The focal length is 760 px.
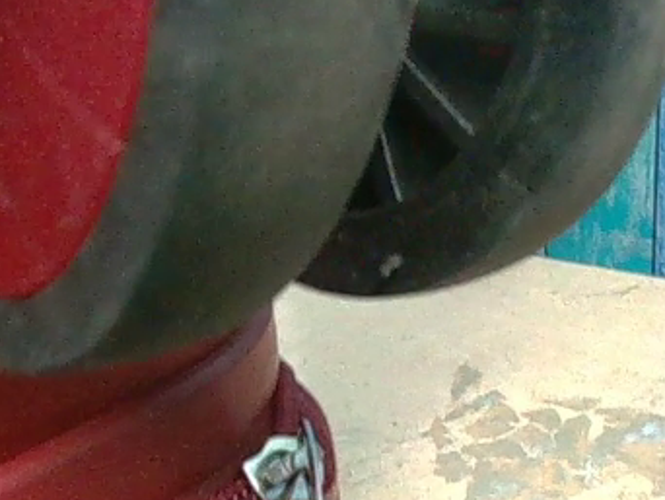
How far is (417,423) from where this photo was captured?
339mm

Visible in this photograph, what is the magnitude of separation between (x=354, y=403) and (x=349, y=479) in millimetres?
59

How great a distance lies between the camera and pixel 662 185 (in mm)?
502

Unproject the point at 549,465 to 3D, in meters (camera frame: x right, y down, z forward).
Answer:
(0.088, 0.087, 0.300)

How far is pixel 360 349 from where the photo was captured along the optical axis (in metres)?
0.413

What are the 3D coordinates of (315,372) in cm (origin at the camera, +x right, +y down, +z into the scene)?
(-0.9, 6.4, 39.5)

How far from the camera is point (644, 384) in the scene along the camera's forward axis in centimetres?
34.7

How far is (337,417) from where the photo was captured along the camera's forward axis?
1.155 feet

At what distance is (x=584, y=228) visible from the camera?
551mm

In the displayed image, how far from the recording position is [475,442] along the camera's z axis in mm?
321

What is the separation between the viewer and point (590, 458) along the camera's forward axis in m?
0.301

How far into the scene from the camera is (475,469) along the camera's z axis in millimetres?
303

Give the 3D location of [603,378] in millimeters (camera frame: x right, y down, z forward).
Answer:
(129, 61, 357)
